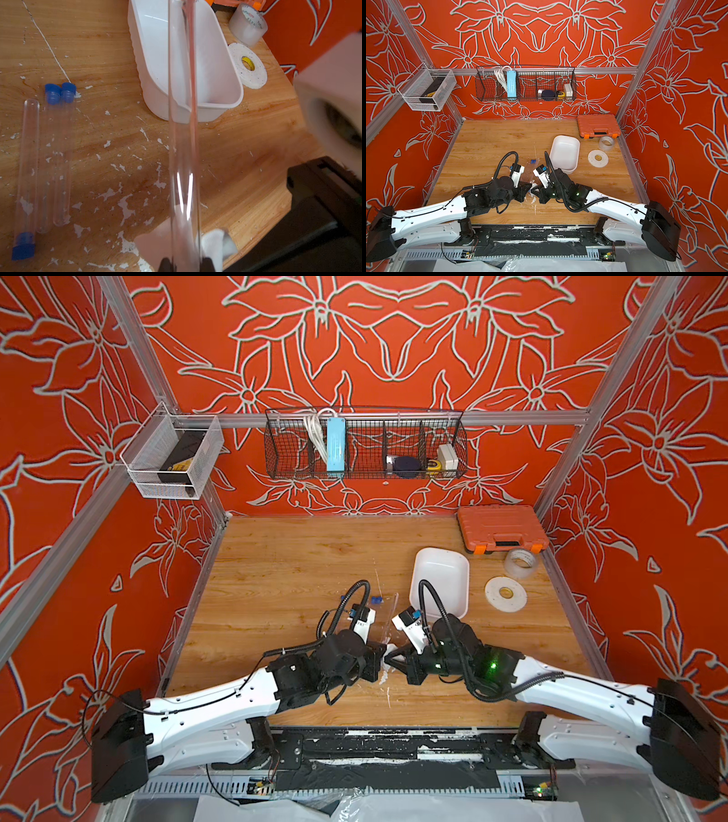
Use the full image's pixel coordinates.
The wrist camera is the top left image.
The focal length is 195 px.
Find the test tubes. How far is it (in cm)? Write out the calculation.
Pixel: (28, 176)
Edge pixels: (22, 259), (34, 99)
Span in the image = √((34 − 22)² + (259 − 99)²) = 160 px
True span ≈ 16.4 cm
Depth = focal length × true span / span in the image = 195 × 16.4 / 160 = 20.0 cm
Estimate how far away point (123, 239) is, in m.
0.221
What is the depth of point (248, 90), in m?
0.450
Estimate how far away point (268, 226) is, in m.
0.325
